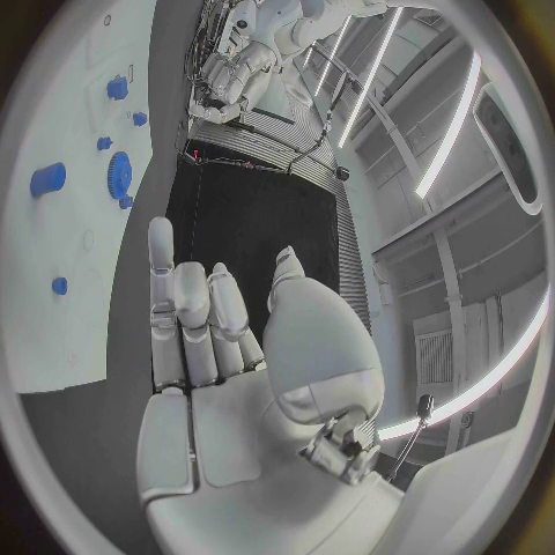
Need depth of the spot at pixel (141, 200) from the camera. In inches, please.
11 inches
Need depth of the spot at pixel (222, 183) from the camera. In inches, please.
36 inches
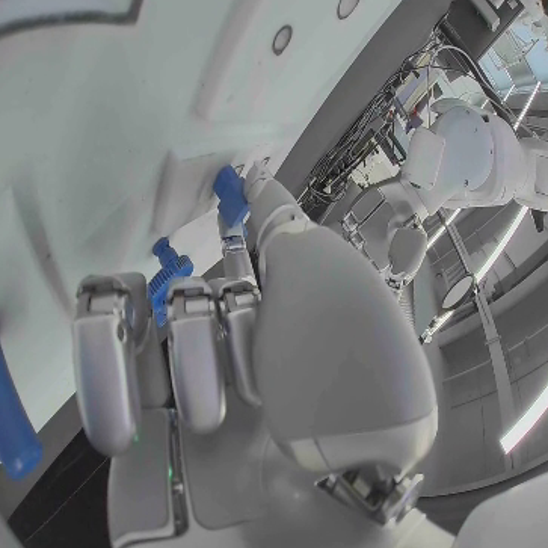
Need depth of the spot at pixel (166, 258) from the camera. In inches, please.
5 inches
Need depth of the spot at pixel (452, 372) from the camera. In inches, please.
89 inches
